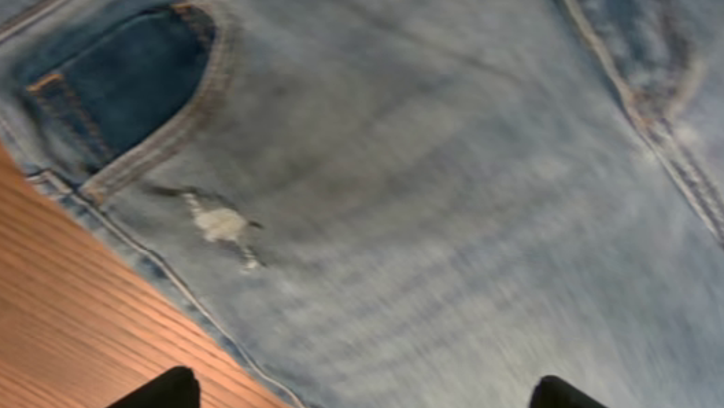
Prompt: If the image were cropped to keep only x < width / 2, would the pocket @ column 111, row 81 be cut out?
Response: no

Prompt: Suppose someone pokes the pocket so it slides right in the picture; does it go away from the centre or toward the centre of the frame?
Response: toward the centre

